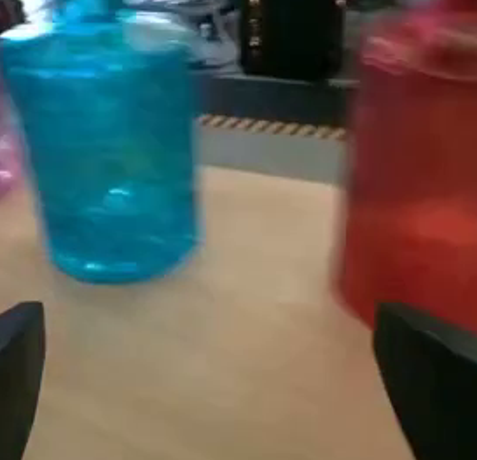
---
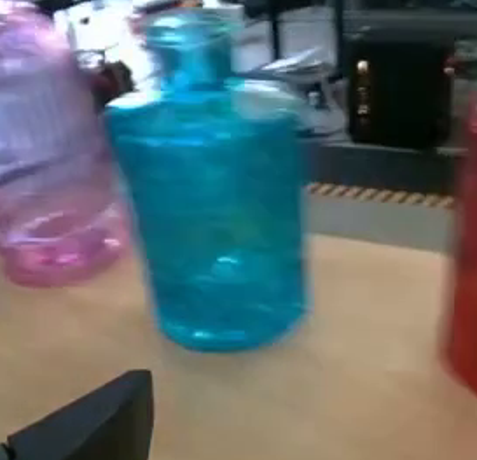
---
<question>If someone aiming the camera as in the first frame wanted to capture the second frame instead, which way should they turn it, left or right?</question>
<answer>Left</answer>
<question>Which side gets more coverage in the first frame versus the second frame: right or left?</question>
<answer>Right</answer>
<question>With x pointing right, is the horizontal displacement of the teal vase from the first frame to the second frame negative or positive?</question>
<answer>Positive</answer>
